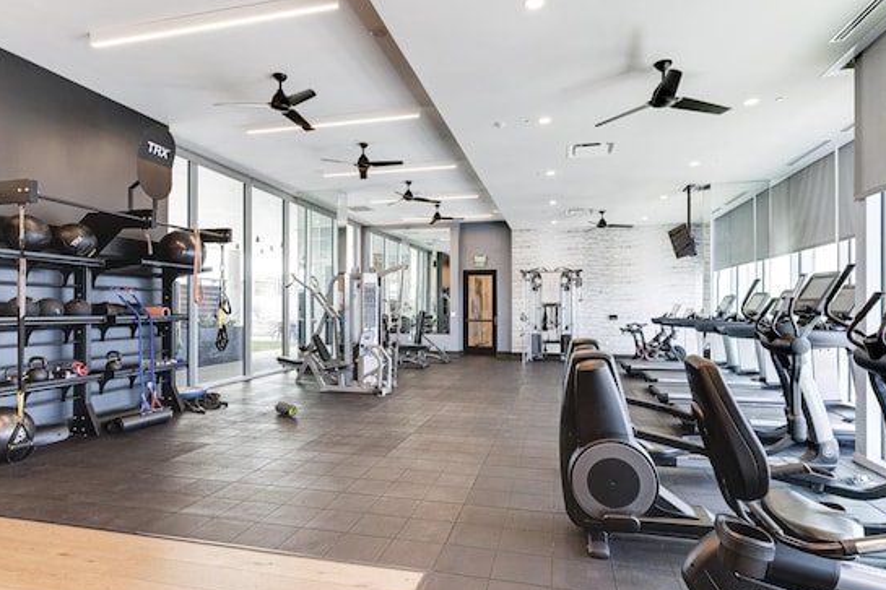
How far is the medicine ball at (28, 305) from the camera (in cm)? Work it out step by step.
Opposite edges: (7, 306), (39, 307)
Actual span ≈ 28.4 cm
Span in the image = √((39 - 7)² + (307 - 306)²) = 32 px
Focal length ≈ 510 px
Depth = focal length · actual span / span in the image = 510 · 28.4 / 32 = 452.6 cm
